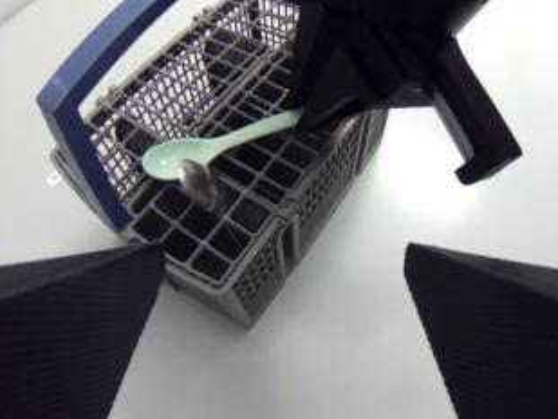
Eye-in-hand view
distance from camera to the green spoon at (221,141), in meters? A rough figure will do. 0.21
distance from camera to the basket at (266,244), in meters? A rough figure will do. 0.21
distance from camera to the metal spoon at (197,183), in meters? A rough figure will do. 0.18
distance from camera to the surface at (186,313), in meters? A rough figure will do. 0.30
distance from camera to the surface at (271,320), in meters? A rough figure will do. 0.30
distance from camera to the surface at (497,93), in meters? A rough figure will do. 0.39
